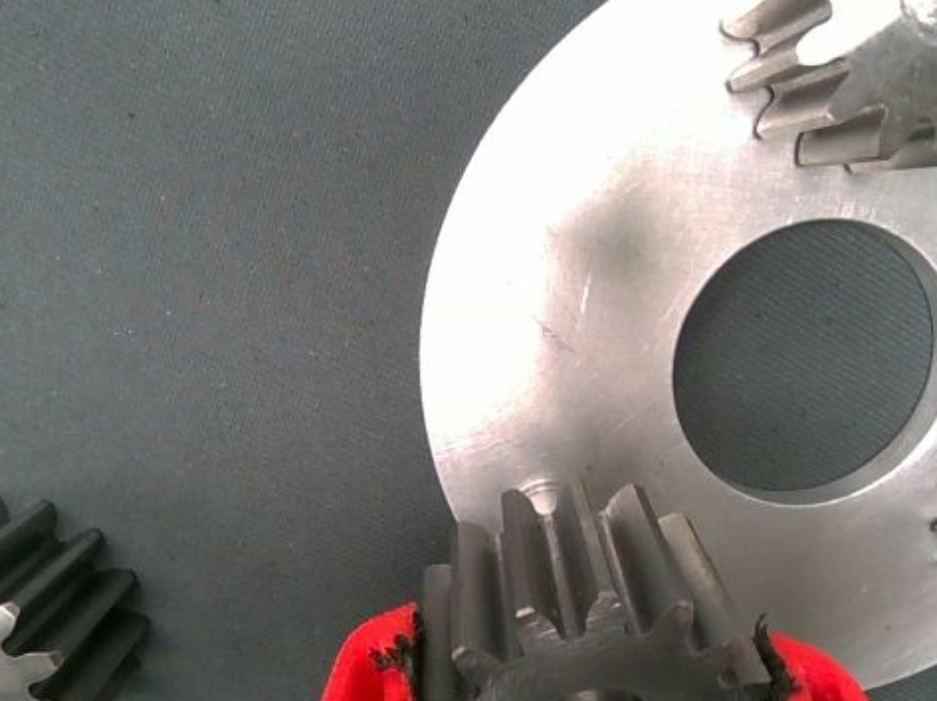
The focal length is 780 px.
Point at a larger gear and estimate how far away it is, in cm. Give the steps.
Position in the image: (595, 662)
Endpoints: (424, 664), (761, 664)
Span in pixels = 761 - 424 = 337 px
True span ≈ 3.7 cm
Distance = focal length · true span / span in pixels = 780 · 3.7 / 337 = 8.6 cm
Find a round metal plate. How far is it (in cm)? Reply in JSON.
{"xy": [621, 181], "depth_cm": 12.6}
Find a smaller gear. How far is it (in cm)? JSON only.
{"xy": [0, 642], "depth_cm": 12.0}
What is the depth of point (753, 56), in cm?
12.0
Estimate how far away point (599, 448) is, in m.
0.14
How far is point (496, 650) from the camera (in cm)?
8.2
